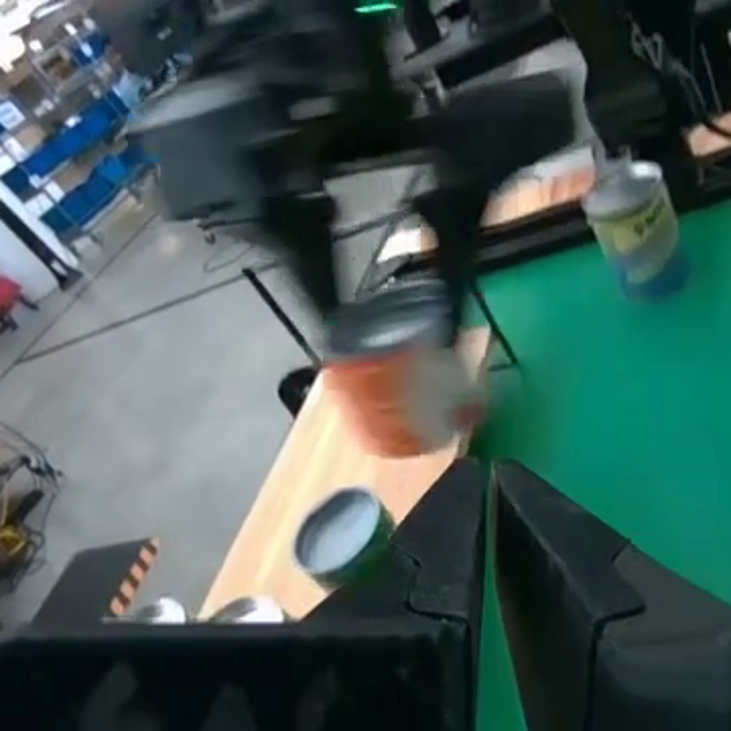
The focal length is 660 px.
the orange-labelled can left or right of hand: left
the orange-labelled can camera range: 11.0 in
